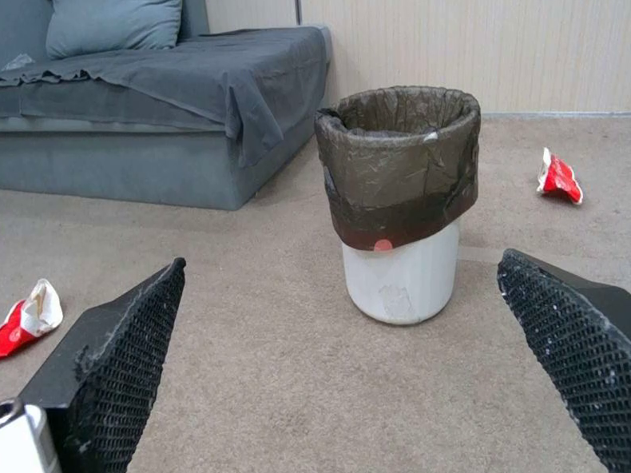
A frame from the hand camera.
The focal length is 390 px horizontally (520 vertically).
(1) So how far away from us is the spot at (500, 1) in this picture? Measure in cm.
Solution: Looks like 135.2 cm.
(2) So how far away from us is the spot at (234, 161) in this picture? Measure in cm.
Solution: Looks like 103.3 cm.
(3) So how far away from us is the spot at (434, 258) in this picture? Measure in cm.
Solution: Looks like 61.8 cm.
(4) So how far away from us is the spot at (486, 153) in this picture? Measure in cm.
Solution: Looks like 119.9 cm.
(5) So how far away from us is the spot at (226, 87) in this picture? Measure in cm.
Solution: Looks like 93.0 cm.
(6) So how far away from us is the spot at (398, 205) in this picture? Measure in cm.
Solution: Looks like 56.5 cm.
